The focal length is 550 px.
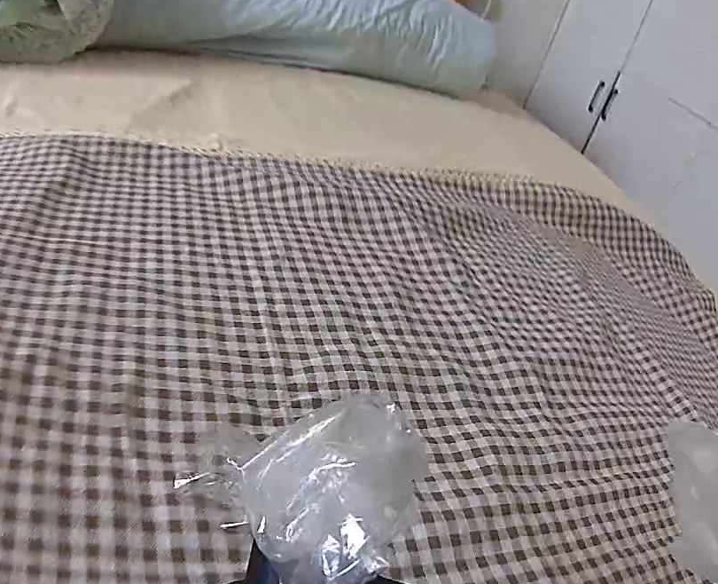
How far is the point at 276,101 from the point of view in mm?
776

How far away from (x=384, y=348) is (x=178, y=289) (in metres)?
0.139

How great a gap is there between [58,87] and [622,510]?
803mm

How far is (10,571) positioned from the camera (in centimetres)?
15.6

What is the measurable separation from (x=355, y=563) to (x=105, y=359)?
0.749 ft

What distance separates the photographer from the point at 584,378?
1.335ft

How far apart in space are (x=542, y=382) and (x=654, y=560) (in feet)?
0.498

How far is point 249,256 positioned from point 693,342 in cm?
50.9

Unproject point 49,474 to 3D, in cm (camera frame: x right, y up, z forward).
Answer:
(-13.6, -7.5, 20.2)

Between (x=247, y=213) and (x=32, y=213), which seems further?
(x=247, y=213)

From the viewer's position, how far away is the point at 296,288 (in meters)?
0.383

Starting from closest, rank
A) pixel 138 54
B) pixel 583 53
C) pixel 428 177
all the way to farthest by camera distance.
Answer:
pixel 428 177 < pixel 138 54 < pixel 583 53

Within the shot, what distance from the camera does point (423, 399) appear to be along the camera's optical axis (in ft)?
1.069

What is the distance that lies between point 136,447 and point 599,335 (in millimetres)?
400

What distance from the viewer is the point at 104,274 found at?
333 millimetres

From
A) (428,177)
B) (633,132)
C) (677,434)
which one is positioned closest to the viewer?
(677,434)

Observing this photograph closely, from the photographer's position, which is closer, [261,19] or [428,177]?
[428,177]

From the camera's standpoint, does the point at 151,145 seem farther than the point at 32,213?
Yes

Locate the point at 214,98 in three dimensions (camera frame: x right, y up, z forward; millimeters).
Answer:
(-194, 281, 721)

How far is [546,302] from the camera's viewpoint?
1.602 ft

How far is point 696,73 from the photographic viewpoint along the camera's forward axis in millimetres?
1286

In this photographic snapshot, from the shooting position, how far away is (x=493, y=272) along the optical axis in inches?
19.68

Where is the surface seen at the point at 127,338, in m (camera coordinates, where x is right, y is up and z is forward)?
(-0.132, -0.023, 0.293)
